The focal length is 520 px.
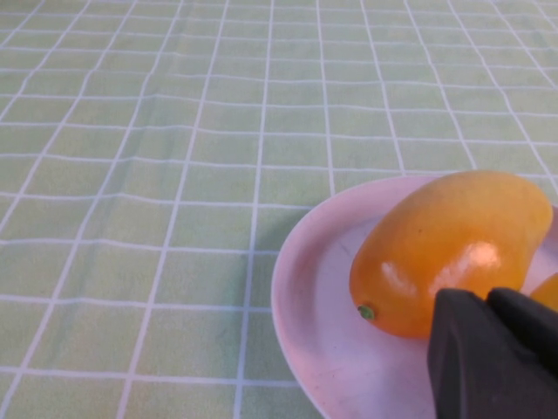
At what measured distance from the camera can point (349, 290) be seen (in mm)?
266

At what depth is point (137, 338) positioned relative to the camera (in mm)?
247

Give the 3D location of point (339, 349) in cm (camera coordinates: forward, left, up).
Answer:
(24.1, -2.9, -6.1)

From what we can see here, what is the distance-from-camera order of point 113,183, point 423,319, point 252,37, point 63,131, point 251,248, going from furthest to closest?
point 252,37
point 63,131
point 113,183
point 251,248
point 423,319

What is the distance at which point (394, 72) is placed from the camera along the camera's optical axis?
44.9 centimetres

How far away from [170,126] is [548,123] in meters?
0.28

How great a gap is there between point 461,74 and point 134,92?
271 mm

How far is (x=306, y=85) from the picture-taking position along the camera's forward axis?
430 millimetres

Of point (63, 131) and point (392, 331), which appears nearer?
point (392, 331)

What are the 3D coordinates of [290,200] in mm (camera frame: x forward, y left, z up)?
(322, -9, 10)

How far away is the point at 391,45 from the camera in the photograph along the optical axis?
1.604 feet

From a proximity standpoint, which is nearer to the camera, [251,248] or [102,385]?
[102,385]

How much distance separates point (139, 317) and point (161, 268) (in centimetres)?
3.2

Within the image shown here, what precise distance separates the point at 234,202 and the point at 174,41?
0.24 m

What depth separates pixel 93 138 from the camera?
0.37m

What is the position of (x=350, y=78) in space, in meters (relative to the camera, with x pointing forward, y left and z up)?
(0.440, -0.062, 0.115)

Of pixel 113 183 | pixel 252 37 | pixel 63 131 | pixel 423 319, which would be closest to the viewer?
pixel 423 319

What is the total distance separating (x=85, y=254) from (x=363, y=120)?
21.9cm

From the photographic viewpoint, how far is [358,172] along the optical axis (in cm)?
34.4

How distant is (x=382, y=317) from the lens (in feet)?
0.74

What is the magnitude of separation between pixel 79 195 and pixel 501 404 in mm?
298

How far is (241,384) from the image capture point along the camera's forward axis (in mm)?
230

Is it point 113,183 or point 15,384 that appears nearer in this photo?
point 15,384
